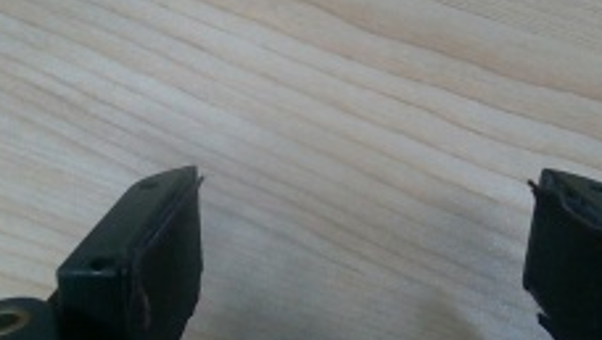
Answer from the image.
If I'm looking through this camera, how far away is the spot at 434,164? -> Approximately 0.137 m
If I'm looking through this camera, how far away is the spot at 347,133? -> Approximately 0.141 m
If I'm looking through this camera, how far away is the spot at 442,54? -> Approximately 0.155 m
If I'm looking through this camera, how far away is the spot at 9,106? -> Approximately 0.141 m
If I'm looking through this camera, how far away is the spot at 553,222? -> Approximately 0.088 m
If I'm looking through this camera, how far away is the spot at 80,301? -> Approximately 0.067 m
